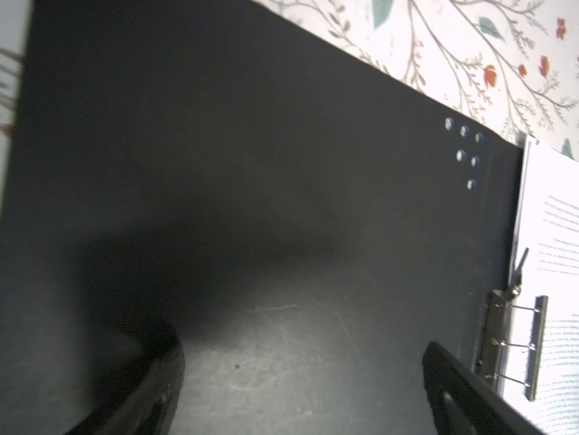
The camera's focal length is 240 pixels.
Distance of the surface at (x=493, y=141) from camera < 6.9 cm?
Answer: no
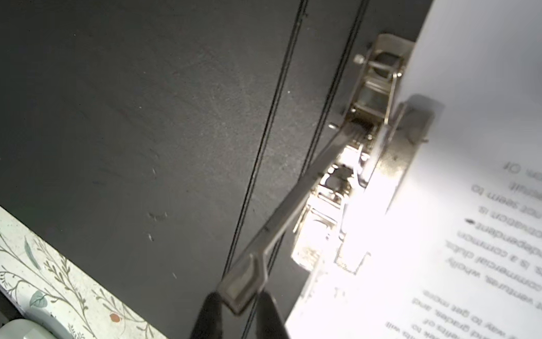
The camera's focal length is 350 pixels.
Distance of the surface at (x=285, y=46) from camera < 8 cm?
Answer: no
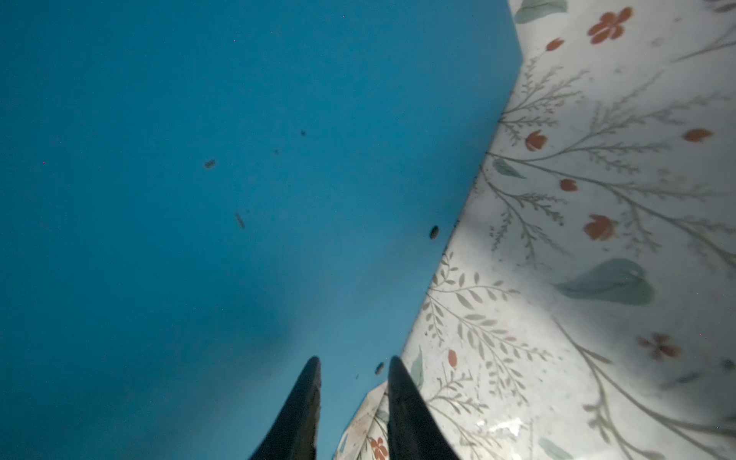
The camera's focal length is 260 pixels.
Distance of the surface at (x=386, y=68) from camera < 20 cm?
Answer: yes
